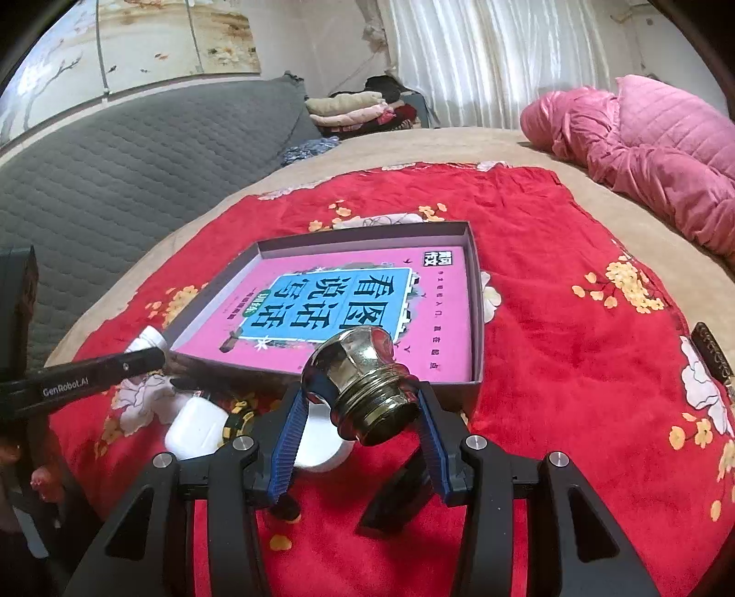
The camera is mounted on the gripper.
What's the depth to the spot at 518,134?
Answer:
Roughly 103 cm
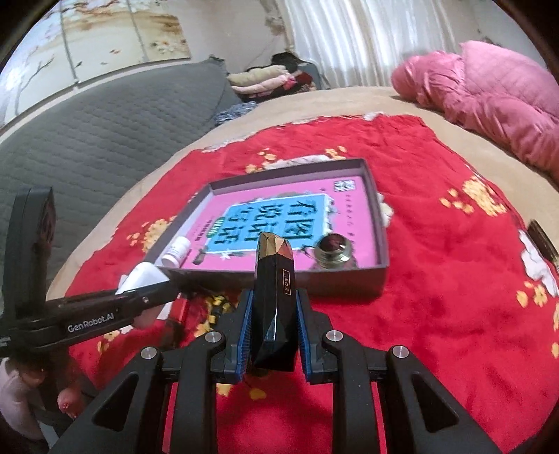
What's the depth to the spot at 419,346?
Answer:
Roughly 13 cm
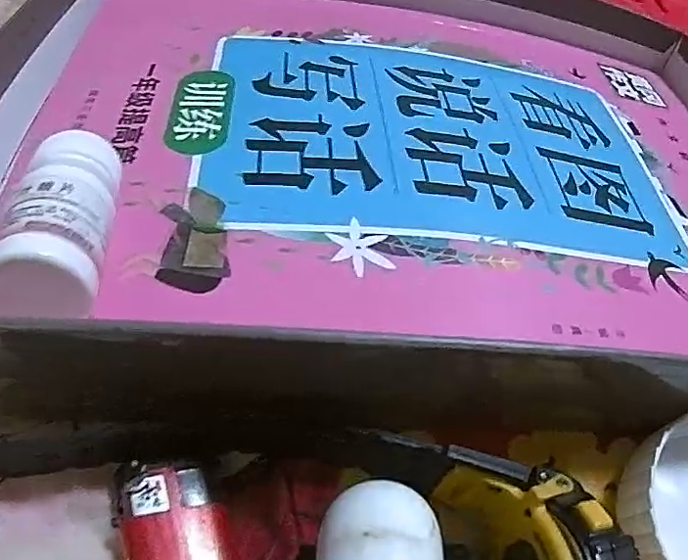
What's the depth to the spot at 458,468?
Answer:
Roughly 11 cm
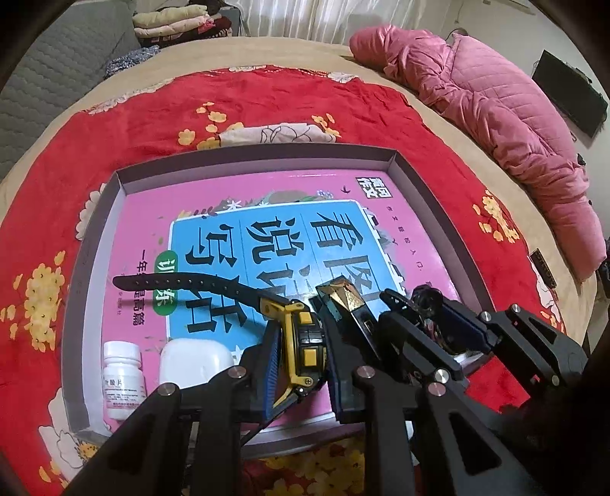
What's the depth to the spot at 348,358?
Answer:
Roughly 9 cm
